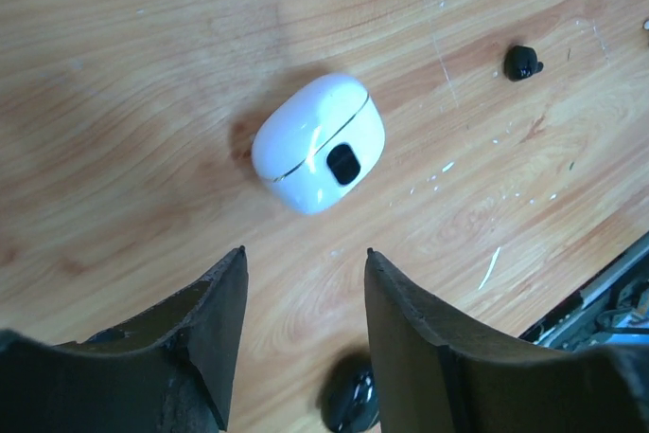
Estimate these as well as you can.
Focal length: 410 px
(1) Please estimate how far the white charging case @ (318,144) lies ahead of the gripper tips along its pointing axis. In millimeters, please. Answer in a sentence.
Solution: To be level with the white charging case @ (318,144), the gripper must still advance 32 millimeters.
